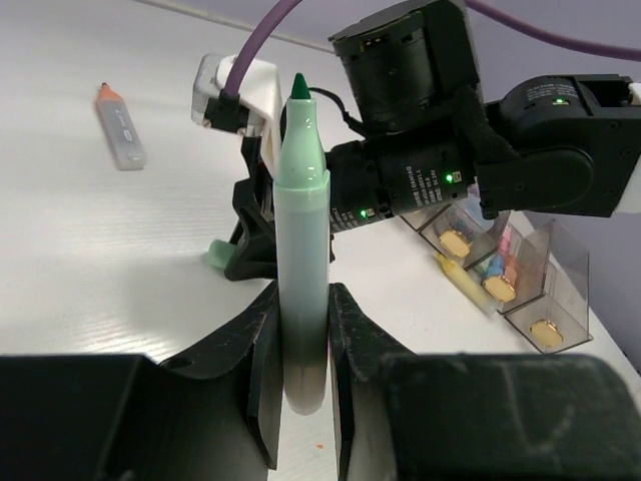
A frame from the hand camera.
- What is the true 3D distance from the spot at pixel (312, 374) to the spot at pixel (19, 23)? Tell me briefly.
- Approximately 49.6 cm.
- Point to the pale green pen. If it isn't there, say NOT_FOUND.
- (302, 190)
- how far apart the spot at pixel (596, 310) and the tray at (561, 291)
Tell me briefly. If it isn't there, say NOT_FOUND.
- Approximately 26.1 cm.
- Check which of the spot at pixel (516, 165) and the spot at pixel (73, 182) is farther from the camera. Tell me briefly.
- The more distant is the spot at pixel (73, 182).
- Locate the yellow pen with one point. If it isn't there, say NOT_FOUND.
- (466, 286)
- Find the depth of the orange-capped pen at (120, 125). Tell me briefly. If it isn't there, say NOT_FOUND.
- Looks like 35.0 cm.
